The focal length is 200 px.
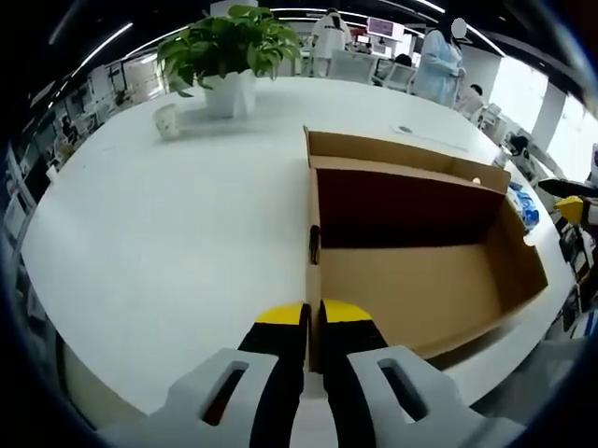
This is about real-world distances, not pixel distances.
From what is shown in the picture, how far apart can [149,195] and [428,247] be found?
1.423 feet

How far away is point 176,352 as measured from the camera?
0.130 meters

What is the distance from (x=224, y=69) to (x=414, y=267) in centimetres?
50.5

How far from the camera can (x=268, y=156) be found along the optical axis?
332 mm

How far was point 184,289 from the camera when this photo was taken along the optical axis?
6.88 inches

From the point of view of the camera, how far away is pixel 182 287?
176 mm

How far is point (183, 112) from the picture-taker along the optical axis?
51.4 centimetres

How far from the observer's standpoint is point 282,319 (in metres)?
0.088

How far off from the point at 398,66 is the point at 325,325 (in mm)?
2802

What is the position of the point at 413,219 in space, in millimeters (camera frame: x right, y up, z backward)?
(127, -3, -214)

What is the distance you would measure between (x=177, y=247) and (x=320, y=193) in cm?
18.6

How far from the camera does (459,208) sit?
0.654ft

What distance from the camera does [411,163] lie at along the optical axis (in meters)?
0.320

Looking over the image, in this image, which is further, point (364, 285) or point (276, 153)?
point (276, 153)

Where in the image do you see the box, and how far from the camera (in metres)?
(420, 271), 0.196 metres

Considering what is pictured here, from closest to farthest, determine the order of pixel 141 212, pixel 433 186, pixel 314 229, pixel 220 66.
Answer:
pixel 314 229, pixel 433 186, pixel 141 212, pixel 220 66

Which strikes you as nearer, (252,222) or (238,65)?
(252,222)

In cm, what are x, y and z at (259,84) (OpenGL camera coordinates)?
(-20.9, 57.9, -71.0)
